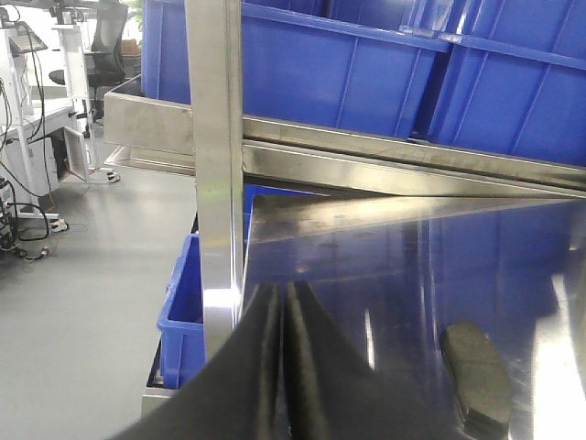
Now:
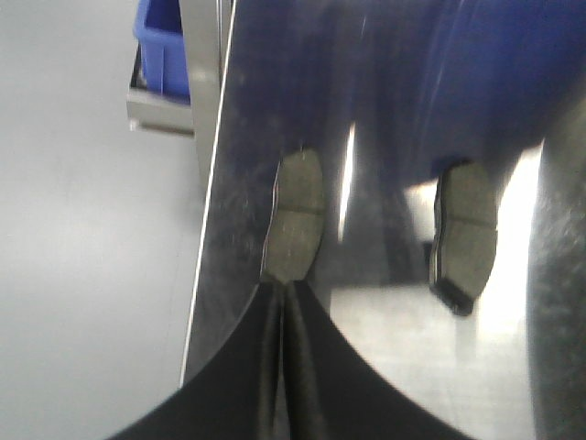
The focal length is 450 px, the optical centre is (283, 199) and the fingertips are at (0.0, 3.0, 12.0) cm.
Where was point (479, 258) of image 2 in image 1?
[495, 389]
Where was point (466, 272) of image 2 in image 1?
[487, 401]
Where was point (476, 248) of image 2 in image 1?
[489, 381]
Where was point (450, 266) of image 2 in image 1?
[470, 397]
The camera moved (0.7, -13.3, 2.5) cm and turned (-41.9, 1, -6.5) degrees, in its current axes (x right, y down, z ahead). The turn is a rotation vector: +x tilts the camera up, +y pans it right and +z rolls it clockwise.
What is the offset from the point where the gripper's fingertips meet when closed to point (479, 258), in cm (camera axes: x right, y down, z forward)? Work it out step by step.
In image 1: (495, 389)
Lens distortion: small
With the camera's turn undone = (495, 389) rotated by (41.9, -1, 6.5) degrees = (474, 66)
Parallax in y = 66 - 258 = -192 px
Pixels from centre = 66 - 199 = -133 px
Depth = (focal length * move down - pixels from centre * move ahead) / parallax = (450 * (-13.3) - (-133) * 2.5) / (-192) = (-5985 - (-332.5)) / (-192) = -5652.5 / (-192) = 29.4 cm
Right of the camera = (x - centre x) * depth / focal length = (479 - 283) * 29.4 / 450 = 12.8 cm
Down from the camera = (y - centre y) * depth / focal length = (258 - 199) * 29.4 / 450 = 3.9 cm
From the fingertips = (right, down, depth) - fingertips = (12.8, 3.9, 29.4) - (0.0, 3.0, 12.0) = (12.8, 0.9, 17.4) cm
Between the fingers? no
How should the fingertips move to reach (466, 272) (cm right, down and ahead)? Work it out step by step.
In image 1: (487, 401)
Lens distortion: small
With the camera's turn undone = (487, 401) rotated by (41.9, -1, 6.5) degrees = (462, 76)
Parallax in y = 76 - 272 = -196 px
Pixels from centre = 76 - 199 = -123 px
Depth = (focal length * move down - pixels from centre * move ahead) / parallax = (450 * (-13.3) - (-123) * 2.5) / (-196) = (-5985 - (-307.5)) / (-196) = -5677.5 / (-196) = 29.0 cm
Right of the camera: about 11.6 cm
Down from the camera: about 4.7 cm
From the fingertips = (right, down, depth) - fingertips = (11.6, 4.7, 29.0) - (0.0, 3.0, 12.0) = (11.6, 1.7, 17.0) cm
Between the fingers? no
